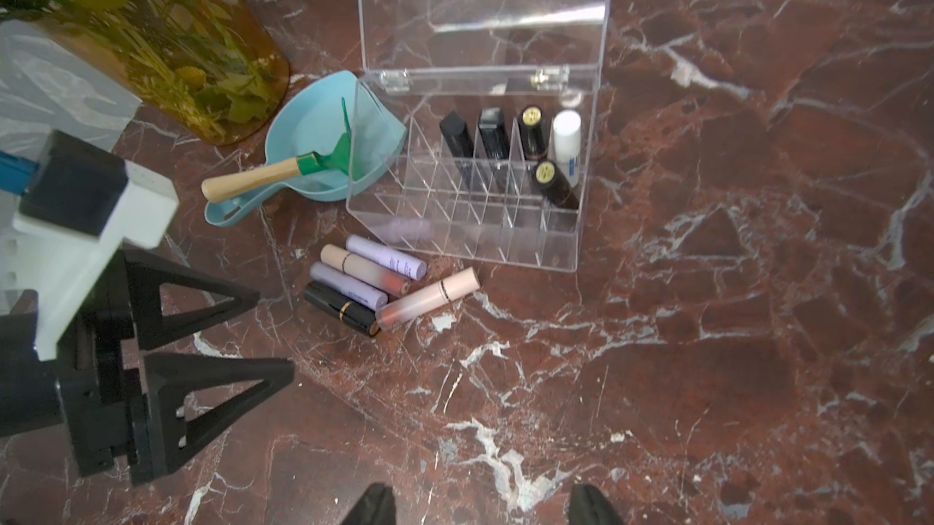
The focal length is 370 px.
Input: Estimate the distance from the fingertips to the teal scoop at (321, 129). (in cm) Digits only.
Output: 42.1
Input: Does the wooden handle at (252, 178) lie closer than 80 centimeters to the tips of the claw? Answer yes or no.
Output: Yes
